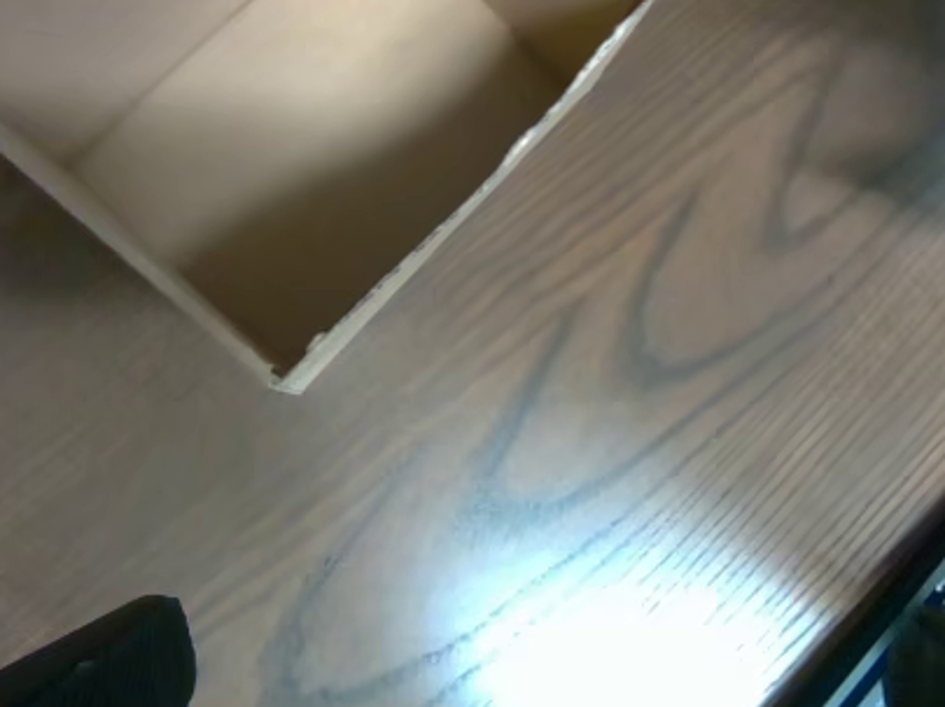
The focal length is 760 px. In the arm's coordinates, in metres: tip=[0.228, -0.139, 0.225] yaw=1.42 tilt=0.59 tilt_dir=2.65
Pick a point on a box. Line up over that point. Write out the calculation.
Box: pixel (274, 108)
Spot straight below the gripper: (410, 503)
Gap right in the picture ~ -0.062 m
Gap up in the picture ~ 0.168 m
Picture right, in the arm's axes = (cos(yaw), sin(yaw)) = (cos(1.42), sin(1.42)) = (0.150, 0.989)
Picture up, in the arm's axes = (-sin(yaw), cos(yaw)) = (-0.989, 0.150)
Move = gap right * picture right + gap up * picture up = -0.062 * (0.150, 0.989) + 0.168 * (-0.989, 0.150) = (-0.175, -0.036) m
Goal = tip + move = (0.228, -0.139) + (-0.175, -0.036) = (0.053, -0.175) m
Length of the move = sqrt((-0.175)**2 + (-0.036)**2) = 0.179 m
Lined up to begin with (within 0.02 m)? 0.179 >= 0.02, so no
